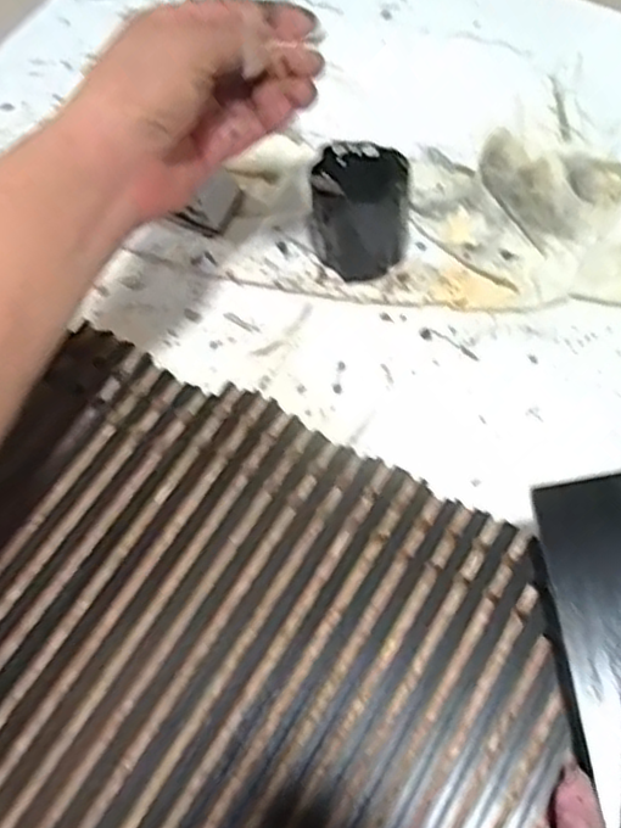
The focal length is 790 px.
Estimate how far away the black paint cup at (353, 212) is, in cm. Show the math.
Edges: (358, 142), (358, 282)
Actual size ≈ 8.5 cm
Size in pixels = 282 - 142 = 140 px
Distance = focal length × actual size / size in pixels = 790 × 8.5 / 140 = 48.0 cm
